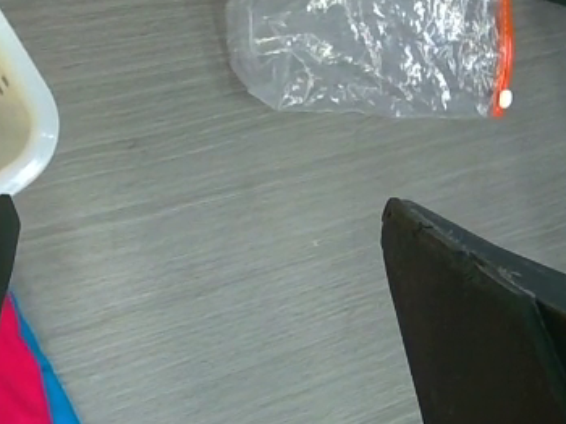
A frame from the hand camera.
Input: Relative to my fingertips, how far to the side is the white basket located at [8, 141]?
(1) 104mm to the left
(2) 104mm to the right
Output: 1
Input: Measured only along the gripper's pointing direction, how far away from the fingertips is the white basket located at [8, 141]?
(1) 135mm
(2) 70mm
(3) 504mm
(4) 260mm
Output: 1
